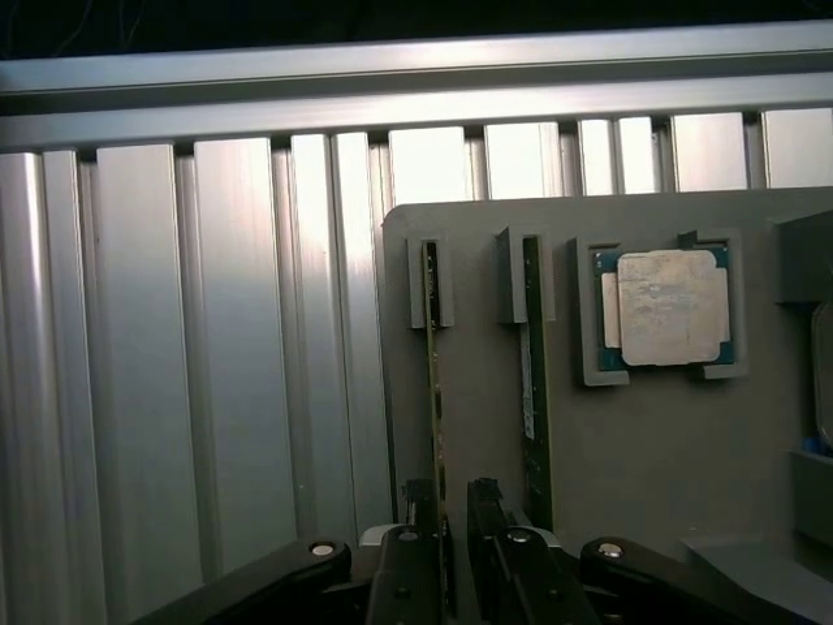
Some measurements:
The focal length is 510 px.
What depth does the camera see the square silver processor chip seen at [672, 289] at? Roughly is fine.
19 cm from the camera.

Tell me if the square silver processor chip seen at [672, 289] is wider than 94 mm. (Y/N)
N

